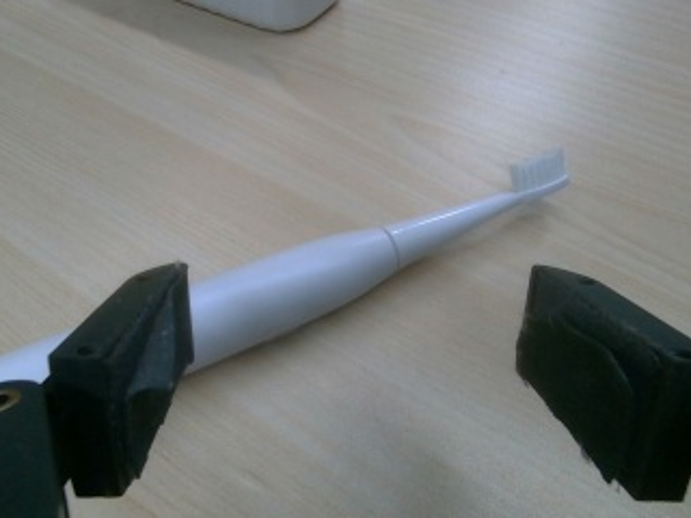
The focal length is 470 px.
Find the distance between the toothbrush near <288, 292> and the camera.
14.5 cm.
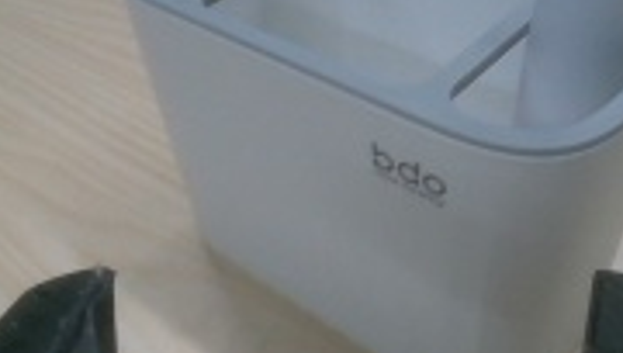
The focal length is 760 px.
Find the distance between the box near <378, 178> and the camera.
18.2 cm.
